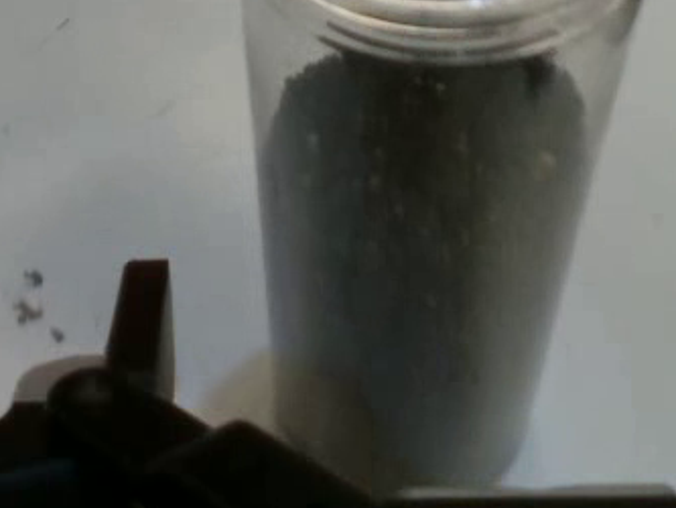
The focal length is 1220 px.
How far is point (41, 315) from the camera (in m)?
0.343
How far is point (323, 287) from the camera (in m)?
0.238
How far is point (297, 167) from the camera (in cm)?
21.5
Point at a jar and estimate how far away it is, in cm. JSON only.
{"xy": [445, 102], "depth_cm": 18.6}
